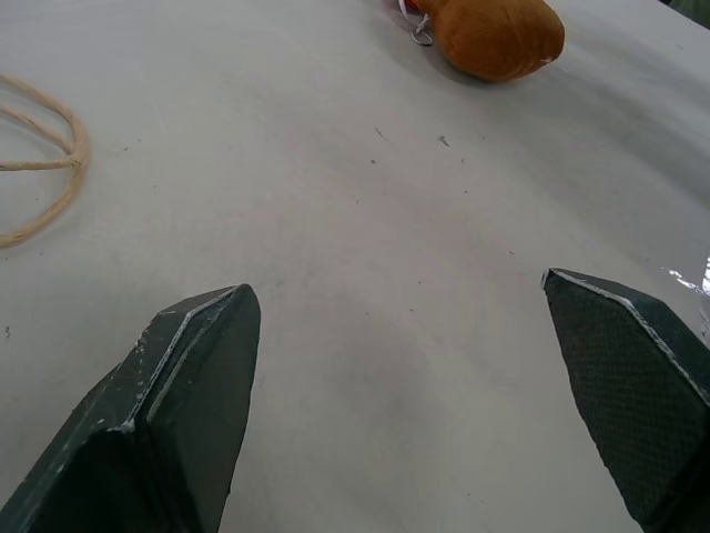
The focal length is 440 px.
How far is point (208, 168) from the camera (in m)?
0.18
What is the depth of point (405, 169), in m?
0.22
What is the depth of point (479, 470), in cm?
13.8
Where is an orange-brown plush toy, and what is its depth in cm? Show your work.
Position in the image: (494, 39)
Opposite edges: (437, 41), (564, 41)
Span in pixels = 564 - 437 = 127 px
Real span ~ 8.5 cm
Depth = focal length * real span / span in pixels = 440 * 8.5 / 127 = 29.4 cm
